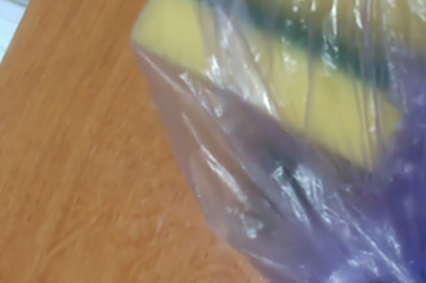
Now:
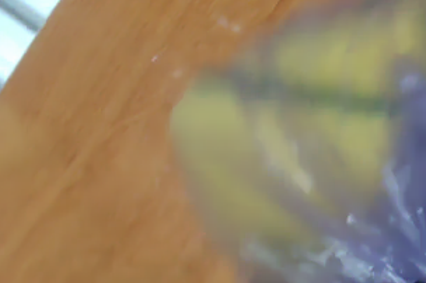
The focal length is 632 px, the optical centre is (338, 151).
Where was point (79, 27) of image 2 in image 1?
out of view
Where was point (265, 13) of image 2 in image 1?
hidden
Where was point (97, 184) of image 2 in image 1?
out of view
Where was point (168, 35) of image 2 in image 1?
[96, 135]
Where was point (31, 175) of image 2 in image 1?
out of view
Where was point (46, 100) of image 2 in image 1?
out of view
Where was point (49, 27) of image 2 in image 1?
out of view
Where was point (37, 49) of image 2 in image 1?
out of view
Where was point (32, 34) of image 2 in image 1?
out of view
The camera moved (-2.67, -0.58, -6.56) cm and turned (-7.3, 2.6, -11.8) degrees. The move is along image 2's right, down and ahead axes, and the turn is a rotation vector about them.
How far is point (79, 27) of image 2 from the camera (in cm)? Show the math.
Same point in image 1: out of view, so can't triangulate
Depth by eye ≈ 37.2 cm
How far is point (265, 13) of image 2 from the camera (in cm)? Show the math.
Same point in image 1: hidden, so can't triangulate
Depth by eye ≈ 36.8 cm
